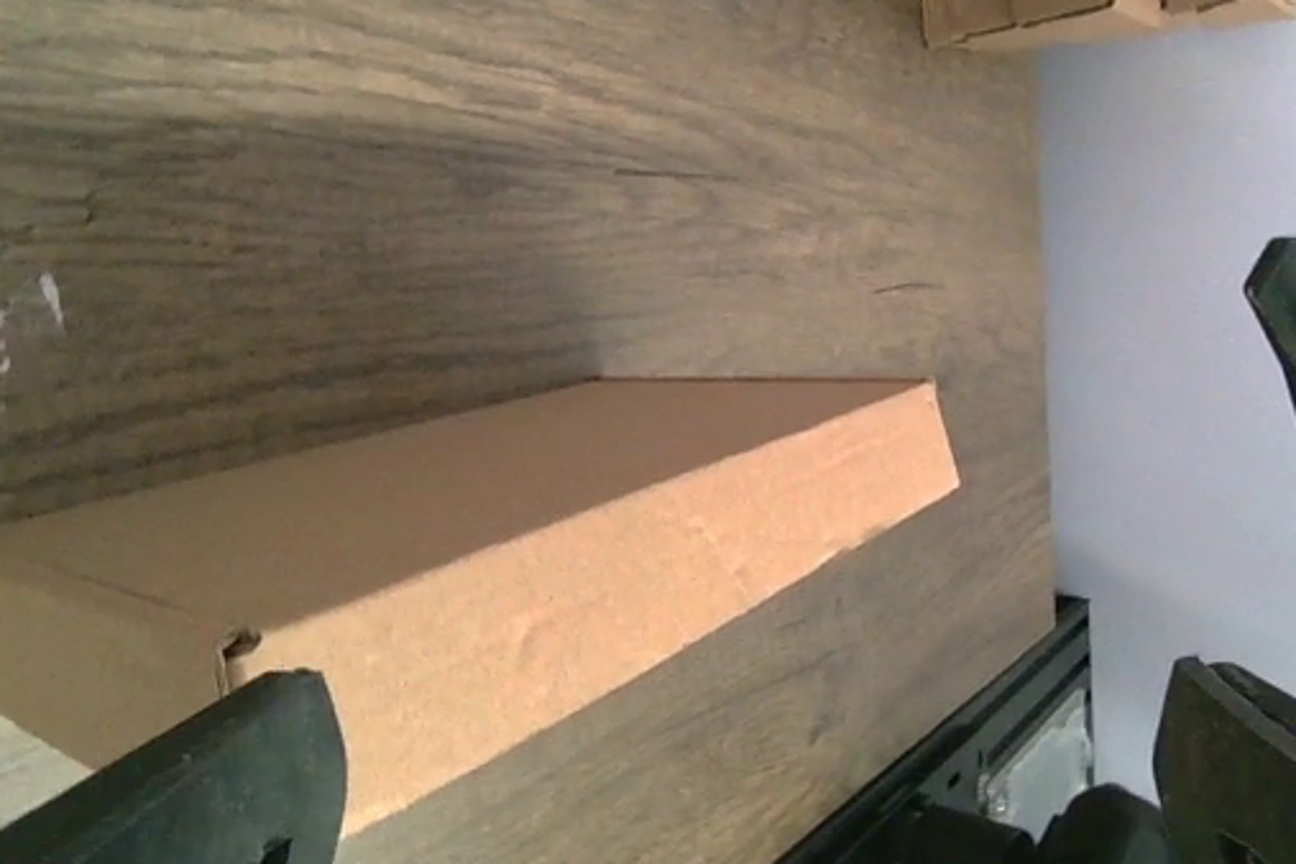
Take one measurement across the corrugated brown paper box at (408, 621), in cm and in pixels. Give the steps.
True size ≈ 20.9 cm
Endpoints: (9, 716), (944, 494)
Size in pixels = √((944 - 9)² + (716 - 494)²) = 961 px
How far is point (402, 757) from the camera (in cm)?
14.2
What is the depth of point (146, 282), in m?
0.239
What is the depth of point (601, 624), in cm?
17.2
